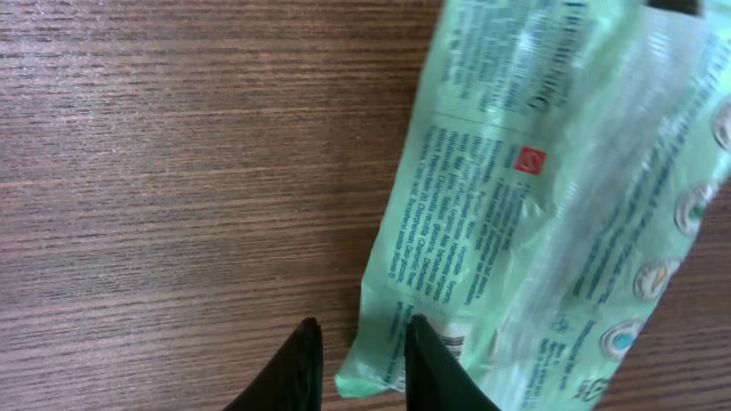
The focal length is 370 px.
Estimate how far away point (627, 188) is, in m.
0.096
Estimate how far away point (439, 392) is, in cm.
6.0
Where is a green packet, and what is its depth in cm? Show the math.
Pixel: (564, 167)
Opposite edges: (402, 159), (692, 242)
Size in pixels = √((692 - 402)² + (242 - 159)²) = 302 px
Physical size ≈ 8.1 cm
Depth = focal length · physical size / size in pixels = 370 · 8.1 / 302 = 9.9 cm
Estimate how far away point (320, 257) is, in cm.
10.9
